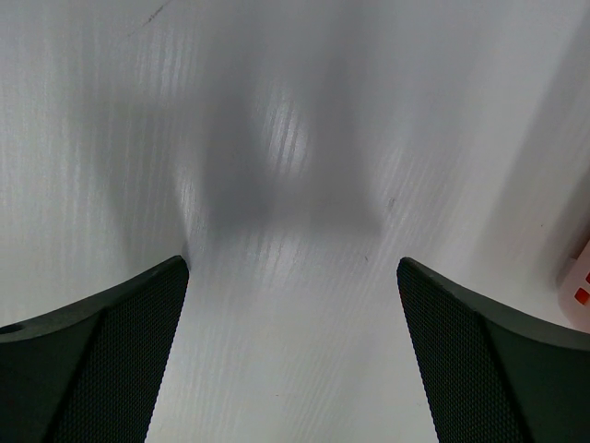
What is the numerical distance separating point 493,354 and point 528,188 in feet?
0.391

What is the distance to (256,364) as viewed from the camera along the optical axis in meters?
0.184

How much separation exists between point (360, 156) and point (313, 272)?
0.056m

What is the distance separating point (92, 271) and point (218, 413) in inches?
4.15

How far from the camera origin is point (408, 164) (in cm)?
15.0

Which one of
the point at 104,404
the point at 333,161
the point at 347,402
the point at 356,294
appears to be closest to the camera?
the point at 104,404

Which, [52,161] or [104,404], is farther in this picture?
[52,161]

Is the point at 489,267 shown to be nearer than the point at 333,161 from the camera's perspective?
No

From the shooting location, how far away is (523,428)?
2.76 inches

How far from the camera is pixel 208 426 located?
0.649 ft

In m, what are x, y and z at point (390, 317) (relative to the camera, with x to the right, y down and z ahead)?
(0.049, 0.050, 0.187)

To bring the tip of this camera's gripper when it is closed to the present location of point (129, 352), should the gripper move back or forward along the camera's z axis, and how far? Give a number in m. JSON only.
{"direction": "back", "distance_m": 0.050}

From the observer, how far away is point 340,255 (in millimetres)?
164

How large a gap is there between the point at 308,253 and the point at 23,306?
12.0cm

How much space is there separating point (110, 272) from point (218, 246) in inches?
1.77

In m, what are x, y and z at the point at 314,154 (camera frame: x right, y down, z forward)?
(0.007, -0.026, 0.141)

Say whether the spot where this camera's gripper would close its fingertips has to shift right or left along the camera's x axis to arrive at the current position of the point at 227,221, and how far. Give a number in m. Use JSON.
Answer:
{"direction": "left", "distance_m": 0.025}

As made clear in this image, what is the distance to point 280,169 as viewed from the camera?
0.462 ft

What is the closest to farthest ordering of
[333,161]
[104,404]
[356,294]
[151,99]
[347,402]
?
[104,404]
[151,99]
[333,161]
[356,294]
[347,402]

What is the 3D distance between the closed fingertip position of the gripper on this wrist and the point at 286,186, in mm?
32

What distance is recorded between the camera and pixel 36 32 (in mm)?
108

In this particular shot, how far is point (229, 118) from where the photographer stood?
0.424 feet

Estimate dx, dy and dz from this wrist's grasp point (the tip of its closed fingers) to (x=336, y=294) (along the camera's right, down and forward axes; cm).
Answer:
(2.2, 1.7, 2.4)

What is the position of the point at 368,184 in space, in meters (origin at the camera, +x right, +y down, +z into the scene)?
(0.030, -0.015, 0.151)

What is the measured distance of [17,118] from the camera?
0.117 meters

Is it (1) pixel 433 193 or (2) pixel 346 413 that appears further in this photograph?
(2) pixel 346 413
